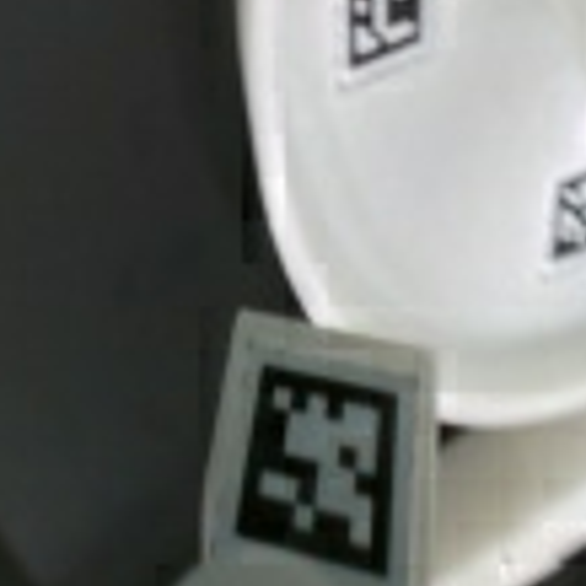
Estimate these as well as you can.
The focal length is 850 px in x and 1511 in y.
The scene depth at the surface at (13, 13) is 21.0 cm.
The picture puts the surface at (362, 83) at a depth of 23.6 cm.
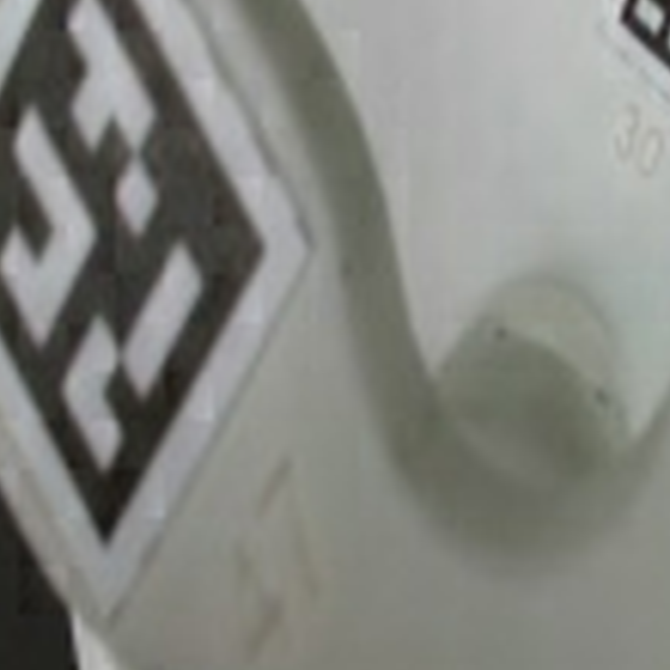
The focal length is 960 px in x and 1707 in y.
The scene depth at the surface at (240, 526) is 7.1 cm.
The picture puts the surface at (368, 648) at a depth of 7.0 cm.
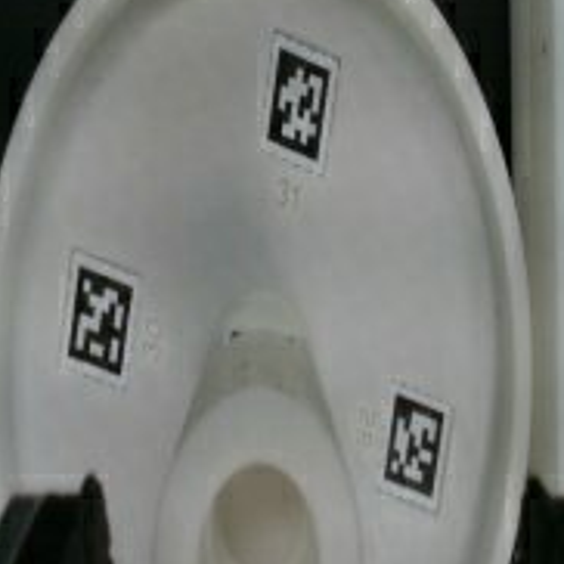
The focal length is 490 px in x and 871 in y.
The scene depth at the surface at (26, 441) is 18.9 cm.
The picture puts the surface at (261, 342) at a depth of 13.0 cm.
